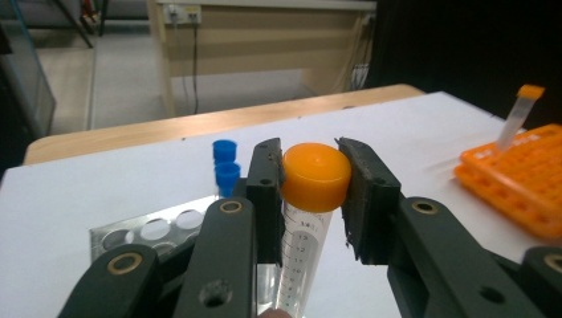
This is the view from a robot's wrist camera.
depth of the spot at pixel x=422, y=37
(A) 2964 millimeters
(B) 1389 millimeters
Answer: B
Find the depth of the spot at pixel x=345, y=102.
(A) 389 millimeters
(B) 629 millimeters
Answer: B
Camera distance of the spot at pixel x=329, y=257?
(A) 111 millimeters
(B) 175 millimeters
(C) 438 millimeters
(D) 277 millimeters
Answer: D
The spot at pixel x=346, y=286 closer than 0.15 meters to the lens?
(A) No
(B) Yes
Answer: A
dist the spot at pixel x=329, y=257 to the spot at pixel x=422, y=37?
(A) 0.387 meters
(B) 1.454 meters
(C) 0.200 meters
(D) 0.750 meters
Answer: B
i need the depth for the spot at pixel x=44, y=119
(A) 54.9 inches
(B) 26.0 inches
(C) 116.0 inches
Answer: A
